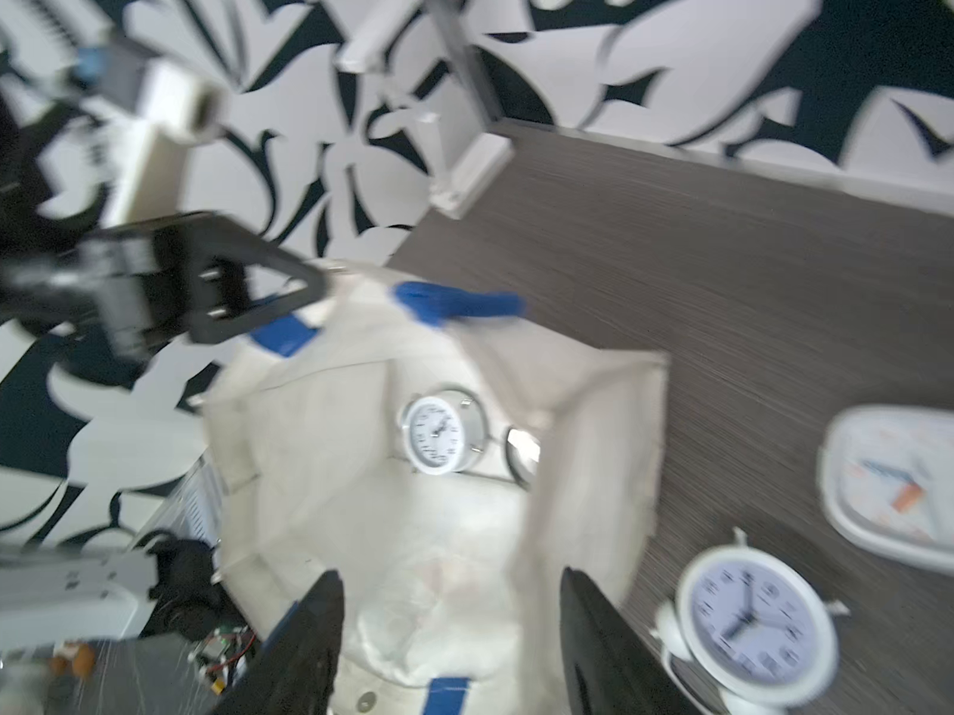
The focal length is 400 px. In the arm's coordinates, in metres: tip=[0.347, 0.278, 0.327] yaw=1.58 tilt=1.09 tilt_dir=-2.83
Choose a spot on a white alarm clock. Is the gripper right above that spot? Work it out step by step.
White alarm clock: pixel (747, 621)
Where the gripper would land: (654, 612)
Gap right in the picture ≈ 0.064 m
Gap up in the picture ≈ -0.005 m
Picture right, in the arm's axes = (cos(yaw), sin(yaw)) = (cos(1.58), sin(1.58)) = (-0.009, 1.000)
Picture up, in the arm's axes = (-sin(yaw), cos(yaw)) = (-1.000, -0.009)
Move = gap right × picture right + gap up × picture up = 0.064 × (-0.009, 1.000) + (-0.005) × (-1.000, -0.009) = (0.004, 0.064) m
Goal = tip + move = (0.347, 0.278) + (0.004, 0.064) = (0.351, 0.342) m
Distance to move = √(0.004² + 0.064²) = 0.064 m
Lined up (within 0.02 m)? 0.064 ≥ 0.02, so no
